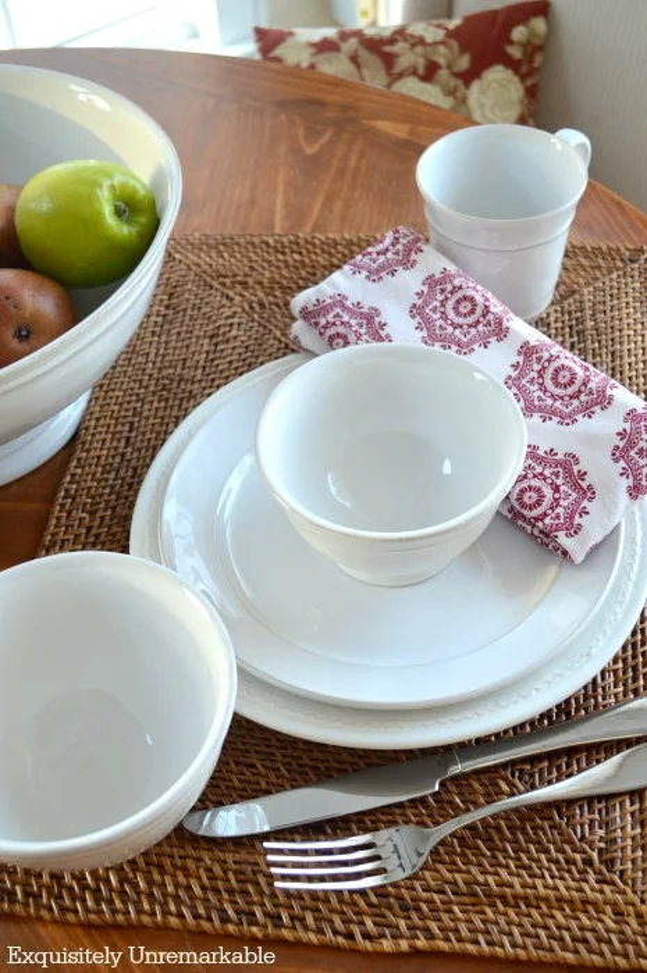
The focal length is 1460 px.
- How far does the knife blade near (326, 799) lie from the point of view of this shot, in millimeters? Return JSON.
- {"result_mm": 653}
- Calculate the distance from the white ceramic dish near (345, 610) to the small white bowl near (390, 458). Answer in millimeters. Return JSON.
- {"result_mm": 101}
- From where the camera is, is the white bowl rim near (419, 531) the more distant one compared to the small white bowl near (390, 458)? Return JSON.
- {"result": false}
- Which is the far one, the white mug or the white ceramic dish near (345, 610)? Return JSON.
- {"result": "white mug"}
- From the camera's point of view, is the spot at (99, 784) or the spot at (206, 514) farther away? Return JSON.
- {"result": "spot at (206, 514)"}
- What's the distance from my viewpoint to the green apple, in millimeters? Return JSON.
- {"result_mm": 780}
